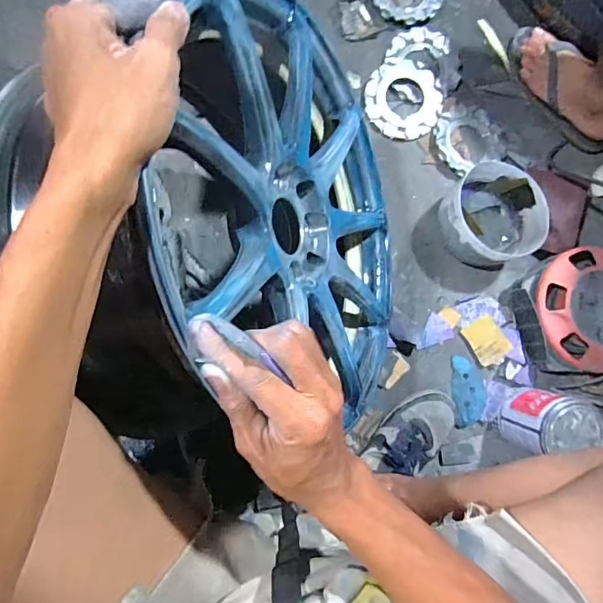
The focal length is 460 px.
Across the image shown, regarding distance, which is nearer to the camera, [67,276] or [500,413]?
[67,276]

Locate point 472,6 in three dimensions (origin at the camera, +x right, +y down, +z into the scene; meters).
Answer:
(0.320, -0.548, 0.863)

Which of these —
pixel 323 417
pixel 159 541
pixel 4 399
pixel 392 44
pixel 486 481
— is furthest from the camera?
pixel 392 44

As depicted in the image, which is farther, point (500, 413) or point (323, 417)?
point (500, 413)

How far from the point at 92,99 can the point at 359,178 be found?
435 millimetres

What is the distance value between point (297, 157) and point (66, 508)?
0.36m

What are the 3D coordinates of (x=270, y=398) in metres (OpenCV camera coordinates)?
(-0.019, 0.060, 0.277)

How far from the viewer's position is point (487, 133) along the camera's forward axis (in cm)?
82.3

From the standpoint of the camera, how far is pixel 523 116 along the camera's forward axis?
33.87 inches

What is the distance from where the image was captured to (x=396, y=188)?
79.1 centimetres

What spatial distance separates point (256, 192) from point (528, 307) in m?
0.55

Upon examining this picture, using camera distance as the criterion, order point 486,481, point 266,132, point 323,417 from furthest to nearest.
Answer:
point 486,481 > point 266,132 > point 323,417

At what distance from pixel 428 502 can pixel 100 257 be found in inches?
19.20

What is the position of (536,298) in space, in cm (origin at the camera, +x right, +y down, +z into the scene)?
(37.5, -0.5, 72.2)

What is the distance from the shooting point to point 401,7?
2.712ft

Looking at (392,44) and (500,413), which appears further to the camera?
(392,44)

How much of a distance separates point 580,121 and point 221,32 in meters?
0.72

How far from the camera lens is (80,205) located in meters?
0.22

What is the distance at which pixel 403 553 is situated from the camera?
1.029 ft

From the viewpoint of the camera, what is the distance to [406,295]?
2.538ft

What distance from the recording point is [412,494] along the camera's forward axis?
22.65 inches

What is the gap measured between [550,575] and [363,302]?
32.0 cm

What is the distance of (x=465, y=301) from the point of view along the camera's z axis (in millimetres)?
774
